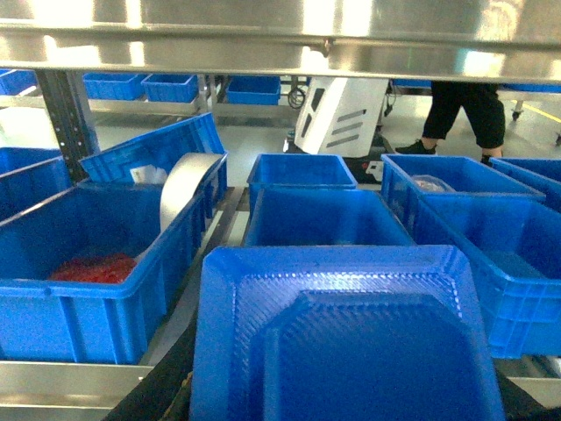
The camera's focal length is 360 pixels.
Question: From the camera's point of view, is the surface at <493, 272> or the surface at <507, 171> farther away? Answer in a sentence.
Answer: Seen from the camera, of the surface at <507, 171> and the surface at <493, 272> the further one is the surface at <507, 171>.

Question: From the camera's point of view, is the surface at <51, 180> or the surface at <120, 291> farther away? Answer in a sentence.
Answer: Seen from the camera, of the surface at <120, 291> and the surface at <51, 180> the further one is the surface at <51, 180>.

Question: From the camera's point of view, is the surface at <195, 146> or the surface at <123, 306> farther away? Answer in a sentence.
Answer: Seen from the camera, of the surface at <123, 306> and the surface at <195, 146> the further one is the surface at <195, 146>.

